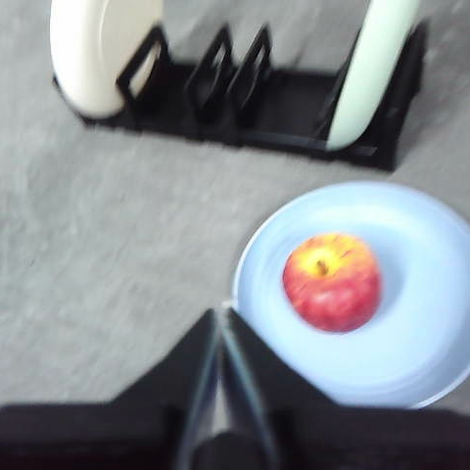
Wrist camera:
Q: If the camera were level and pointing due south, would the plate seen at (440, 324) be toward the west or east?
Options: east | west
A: west
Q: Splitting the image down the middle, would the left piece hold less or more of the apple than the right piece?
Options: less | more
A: less
